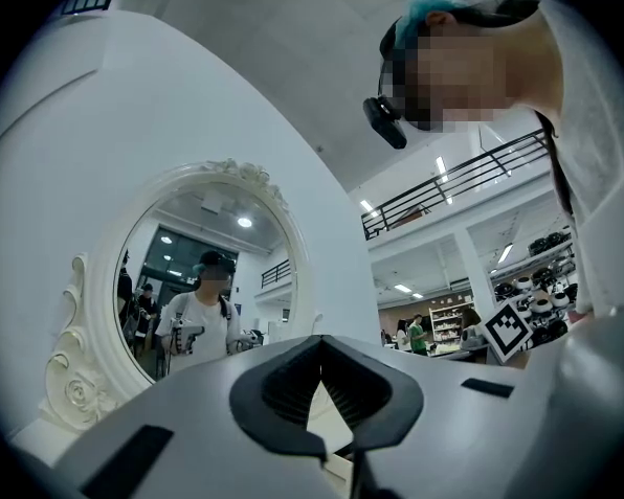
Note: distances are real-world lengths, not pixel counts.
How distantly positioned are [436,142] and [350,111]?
7.962 feet

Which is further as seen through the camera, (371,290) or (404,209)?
(404,209)

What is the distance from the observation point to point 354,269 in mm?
838

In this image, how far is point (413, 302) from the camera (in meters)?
5.64

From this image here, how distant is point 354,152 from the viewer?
382.0cm

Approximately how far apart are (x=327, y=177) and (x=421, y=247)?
2.47 metres

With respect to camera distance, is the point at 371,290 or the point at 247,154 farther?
the point at 371,290

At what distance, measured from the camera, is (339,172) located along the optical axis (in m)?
4.32

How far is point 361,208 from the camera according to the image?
5.09 metres

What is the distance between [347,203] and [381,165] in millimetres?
3827

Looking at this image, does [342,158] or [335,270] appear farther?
[342,158]

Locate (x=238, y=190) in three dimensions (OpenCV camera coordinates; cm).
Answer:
(-23.8, -19.0, 47.1)

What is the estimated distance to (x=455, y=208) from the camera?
2014 mm

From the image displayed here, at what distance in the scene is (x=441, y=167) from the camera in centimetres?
355.4

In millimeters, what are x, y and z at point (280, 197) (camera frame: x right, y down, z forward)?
(-110, -181, 526)

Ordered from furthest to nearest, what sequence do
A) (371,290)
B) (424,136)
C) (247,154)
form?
(424,136), (371,290), (247,154)

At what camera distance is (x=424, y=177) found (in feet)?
12.73

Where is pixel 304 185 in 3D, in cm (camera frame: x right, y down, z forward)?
(-4.1, -32.5, 77.3)

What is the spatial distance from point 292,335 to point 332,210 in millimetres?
705

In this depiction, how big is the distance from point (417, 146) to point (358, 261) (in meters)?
4.51

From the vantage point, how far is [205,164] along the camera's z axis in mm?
372

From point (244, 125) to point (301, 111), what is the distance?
3794mm

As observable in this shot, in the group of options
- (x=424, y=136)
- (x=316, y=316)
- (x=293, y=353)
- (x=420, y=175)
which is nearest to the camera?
(x=293, y=353)
